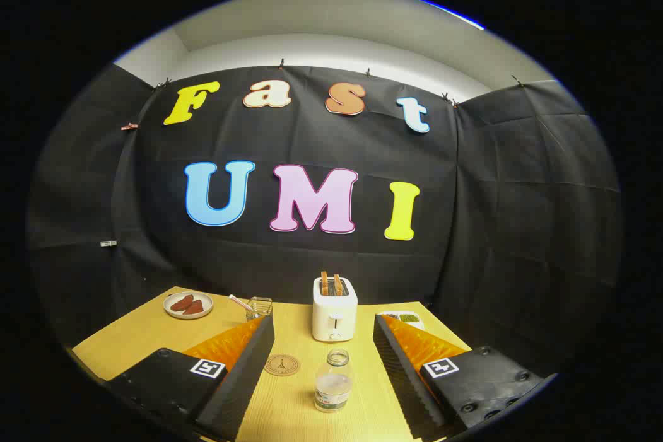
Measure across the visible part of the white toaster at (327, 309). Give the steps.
Real span ~ 11.3 cm
Edge pixels: (312, 309), (356, 309)
Apparent span = 356 - 312 = 44 px
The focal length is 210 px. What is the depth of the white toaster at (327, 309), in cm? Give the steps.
Depth = focal length * real span / apparent span = 210 * 11.3 / 44 = 53.9 cm
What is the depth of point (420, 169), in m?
0.869
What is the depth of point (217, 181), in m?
0.737
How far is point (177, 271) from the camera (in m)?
0.785
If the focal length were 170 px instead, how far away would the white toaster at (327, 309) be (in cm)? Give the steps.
Depth = focal length * real span / apparent span = 170 * 11.3 / 44 = 43.7 cm
